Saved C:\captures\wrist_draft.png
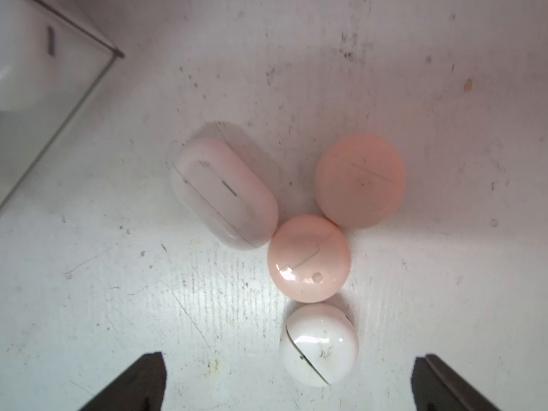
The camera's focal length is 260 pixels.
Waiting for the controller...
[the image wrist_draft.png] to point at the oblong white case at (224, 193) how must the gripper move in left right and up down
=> Left 3.7 centimeters and up 4.0 centimeters
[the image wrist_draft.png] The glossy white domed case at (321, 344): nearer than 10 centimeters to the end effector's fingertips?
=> Yes
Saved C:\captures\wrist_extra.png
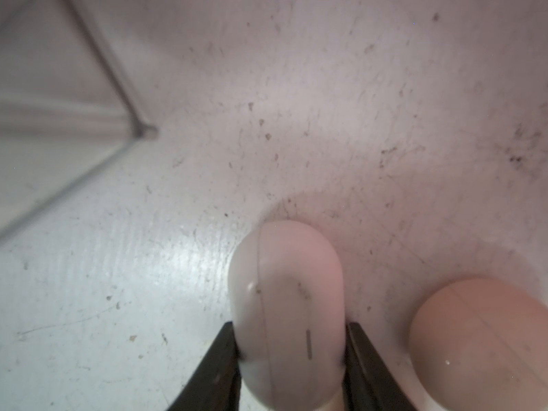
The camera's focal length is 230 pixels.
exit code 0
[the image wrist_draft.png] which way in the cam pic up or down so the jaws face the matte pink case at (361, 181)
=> Up
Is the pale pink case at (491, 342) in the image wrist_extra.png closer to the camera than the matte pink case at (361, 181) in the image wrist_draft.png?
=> Yes
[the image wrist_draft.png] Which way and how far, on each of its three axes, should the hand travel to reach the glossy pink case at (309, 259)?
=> Right 0.7 centimeters, up 0.6 centimeters and forward 5.9 centimeters
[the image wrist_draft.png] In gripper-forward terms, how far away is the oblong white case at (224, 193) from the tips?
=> 6.6 centimeters
